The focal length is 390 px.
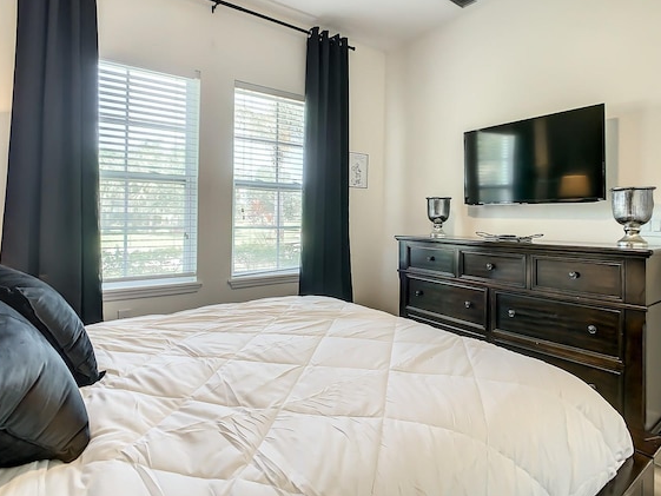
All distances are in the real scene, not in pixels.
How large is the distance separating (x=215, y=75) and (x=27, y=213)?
5.02ft

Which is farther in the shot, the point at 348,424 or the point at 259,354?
the point at 259,354

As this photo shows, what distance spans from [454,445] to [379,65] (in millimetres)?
3721

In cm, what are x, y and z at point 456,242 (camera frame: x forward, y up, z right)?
(262, 4, 87)

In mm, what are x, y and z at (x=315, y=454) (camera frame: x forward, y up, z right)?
(797, -416, -30)

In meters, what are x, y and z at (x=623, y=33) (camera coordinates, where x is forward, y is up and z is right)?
(2.24, 1.30, 1.77)

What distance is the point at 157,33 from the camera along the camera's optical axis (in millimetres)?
2610

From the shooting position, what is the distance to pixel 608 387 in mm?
1960

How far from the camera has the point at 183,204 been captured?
285 cm

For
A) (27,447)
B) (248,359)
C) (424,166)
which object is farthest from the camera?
(424,166)

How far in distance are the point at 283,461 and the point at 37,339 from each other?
0.56 m

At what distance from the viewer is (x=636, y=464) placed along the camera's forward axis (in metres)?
1.15

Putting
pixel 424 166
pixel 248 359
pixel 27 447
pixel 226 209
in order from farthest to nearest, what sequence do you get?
1. pixel 424 166
2. pixel 226 209
3. pixel 248 359
4. pixel 27 447

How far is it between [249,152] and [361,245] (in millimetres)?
1405

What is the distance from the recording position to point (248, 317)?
1830mm

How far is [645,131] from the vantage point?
218 centimetres

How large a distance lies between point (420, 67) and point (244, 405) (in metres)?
3.44

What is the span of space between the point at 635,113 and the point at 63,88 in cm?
335

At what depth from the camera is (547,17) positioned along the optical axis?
2600 mm

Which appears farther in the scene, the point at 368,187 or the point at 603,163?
the point at 368,187

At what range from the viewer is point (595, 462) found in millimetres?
1008

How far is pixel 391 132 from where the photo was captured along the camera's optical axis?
3824mm

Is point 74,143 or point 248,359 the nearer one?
point 248,359
